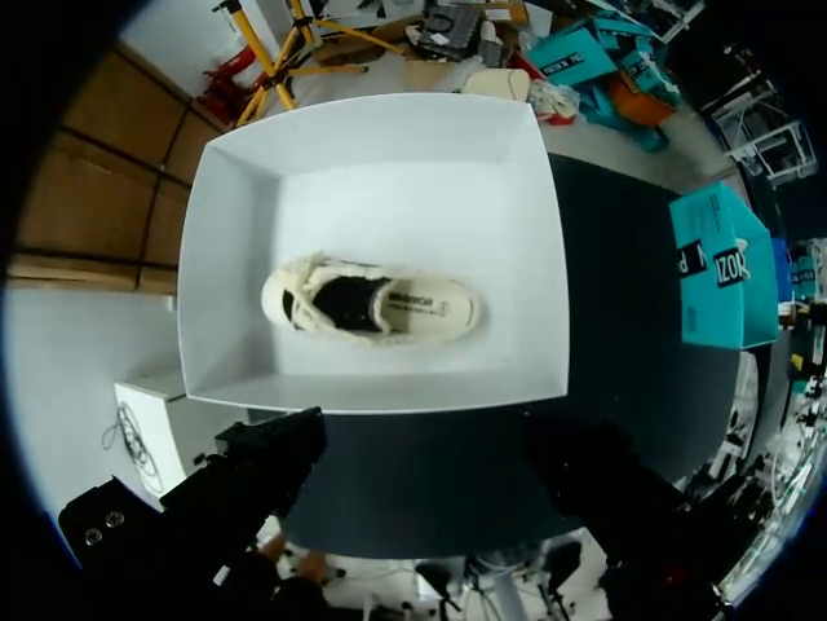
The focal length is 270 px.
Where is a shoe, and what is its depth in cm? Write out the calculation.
Position in the image: (368, 304)
Opposite edges: (363, 343), (377, 267)
Size in pixels = sqrt((377 - 363)^2 + (343 - 267)^2) = 77 px
Real size: about 7.6 cm
Distance = focal length * real size / size in pixels = 270 * 7.6 / 77 = 26.6 cm
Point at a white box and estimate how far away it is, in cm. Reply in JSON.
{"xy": [434, 181], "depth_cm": 33.9}
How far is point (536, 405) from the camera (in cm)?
34.8
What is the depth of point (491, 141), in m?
0.286
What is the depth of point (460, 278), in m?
0.343
